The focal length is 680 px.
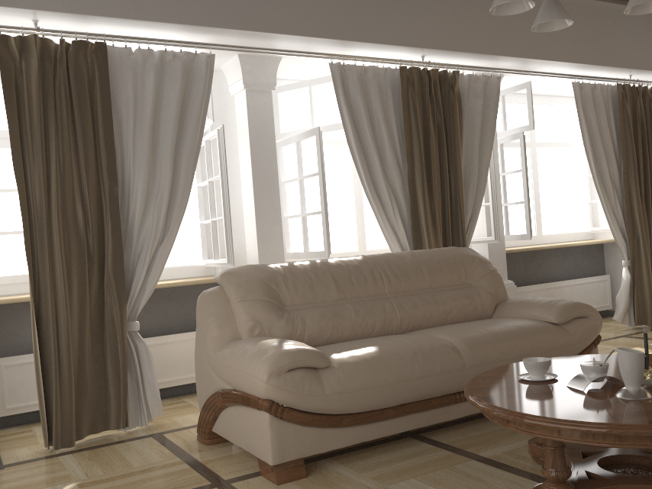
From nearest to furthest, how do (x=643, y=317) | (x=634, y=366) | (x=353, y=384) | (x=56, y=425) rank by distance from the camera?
(x=634, y=366)
(x=353, y=384)
(x=56, y=425)
(x=643, y=317)

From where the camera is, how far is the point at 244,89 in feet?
15.3

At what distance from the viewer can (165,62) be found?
404 cm

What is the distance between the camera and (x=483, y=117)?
17.4ft

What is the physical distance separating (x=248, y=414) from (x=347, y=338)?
0.80 m

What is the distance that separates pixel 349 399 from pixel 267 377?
0.40 meters

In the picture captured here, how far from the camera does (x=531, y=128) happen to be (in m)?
5.75

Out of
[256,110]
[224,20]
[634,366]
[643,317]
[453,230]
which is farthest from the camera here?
[643,317]

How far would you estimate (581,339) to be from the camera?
3687 millimetres

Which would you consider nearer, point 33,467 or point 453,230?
point 33,467

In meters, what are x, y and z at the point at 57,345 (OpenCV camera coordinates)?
(-1.42, 0.54, 3.60)

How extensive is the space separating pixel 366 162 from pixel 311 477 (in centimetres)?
244

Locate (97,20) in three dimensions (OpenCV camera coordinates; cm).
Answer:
(-126, -123, 374)

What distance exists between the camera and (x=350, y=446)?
3250 millimetres

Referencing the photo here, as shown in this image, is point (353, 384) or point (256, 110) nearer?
point (353, 384)

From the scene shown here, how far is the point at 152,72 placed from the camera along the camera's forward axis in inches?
156

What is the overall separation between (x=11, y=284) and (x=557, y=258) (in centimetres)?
489

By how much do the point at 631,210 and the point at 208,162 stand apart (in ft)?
12.4

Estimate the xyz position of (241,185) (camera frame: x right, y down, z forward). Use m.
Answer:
(-0.60, -0.42, 4.84)

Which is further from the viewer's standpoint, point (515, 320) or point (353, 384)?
point (515, 320)

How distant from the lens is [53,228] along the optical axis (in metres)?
3.63

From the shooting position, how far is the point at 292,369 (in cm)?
288

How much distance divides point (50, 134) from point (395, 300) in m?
2.08
